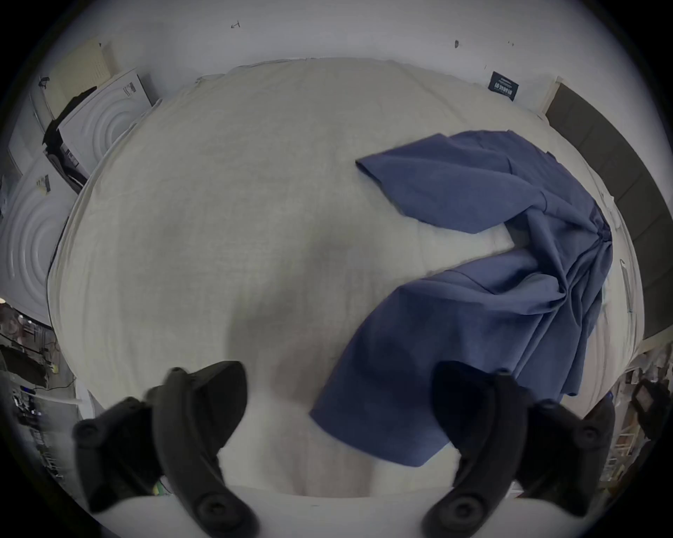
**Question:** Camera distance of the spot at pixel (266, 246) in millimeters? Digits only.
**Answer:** 135

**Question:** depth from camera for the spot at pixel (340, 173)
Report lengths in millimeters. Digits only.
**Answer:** 161

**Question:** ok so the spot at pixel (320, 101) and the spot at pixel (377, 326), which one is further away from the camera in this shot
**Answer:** spot at pixel (320, 101)

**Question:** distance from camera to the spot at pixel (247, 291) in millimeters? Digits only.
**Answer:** 124

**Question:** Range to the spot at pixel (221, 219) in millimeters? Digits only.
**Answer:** 146

